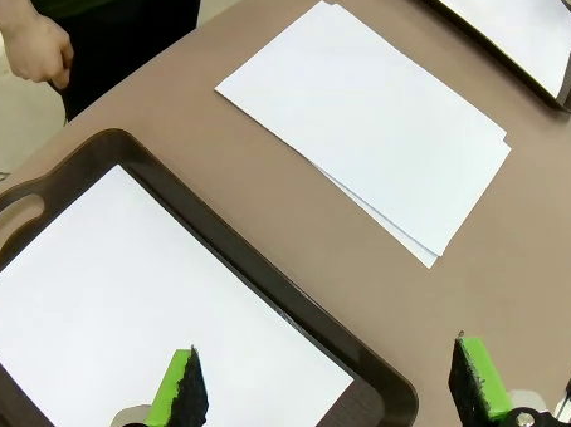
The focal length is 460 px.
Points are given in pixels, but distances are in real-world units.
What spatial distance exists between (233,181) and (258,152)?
4.2cm

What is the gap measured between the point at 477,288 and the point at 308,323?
19.1 cm

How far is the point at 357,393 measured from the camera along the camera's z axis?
0.383 metres

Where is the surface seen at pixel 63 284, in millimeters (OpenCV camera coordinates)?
(-198, 63, 369)

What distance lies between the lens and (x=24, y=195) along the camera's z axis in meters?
0.374

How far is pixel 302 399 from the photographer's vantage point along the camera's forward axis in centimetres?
37.3

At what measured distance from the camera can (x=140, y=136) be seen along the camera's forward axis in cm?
43.8

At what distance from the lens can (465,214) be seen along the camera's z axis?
478mm

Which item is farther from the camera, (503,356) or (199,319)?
(503,356)

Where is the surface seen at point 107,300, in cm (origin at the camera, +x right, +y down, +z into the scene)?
(-15.6, 7.6, 37.3)

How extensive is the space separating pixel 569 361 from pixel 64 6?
765 millimetres

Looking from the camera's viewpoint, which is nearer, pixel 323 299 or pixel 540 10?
pixel 323 299

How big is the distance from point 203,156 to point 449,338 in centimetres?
30.6

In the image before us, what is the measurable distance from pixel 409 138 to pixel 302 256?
0.628ft

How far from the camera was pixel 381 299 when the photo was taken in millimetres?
425

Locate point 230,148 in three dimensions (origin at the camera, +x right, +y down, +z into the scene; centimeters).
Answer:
(-5.5, -6.5, 45.2)

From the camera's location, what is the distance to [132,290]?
14.95 inches

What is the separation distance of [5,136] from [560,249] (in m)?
1.594

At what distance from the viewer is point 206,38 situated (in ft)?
1.634

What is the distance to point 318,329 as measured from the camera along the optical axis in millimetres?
391

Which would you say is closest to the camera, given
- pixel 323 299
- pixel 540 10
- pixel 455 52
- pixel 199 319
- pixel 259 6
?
pixel 199 319

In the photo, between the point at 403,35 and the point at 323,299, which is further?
the point at 403,35

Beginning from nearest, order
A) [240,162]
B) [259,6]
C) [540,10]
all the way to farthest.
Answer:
[240,162], [259,6], [540,10]
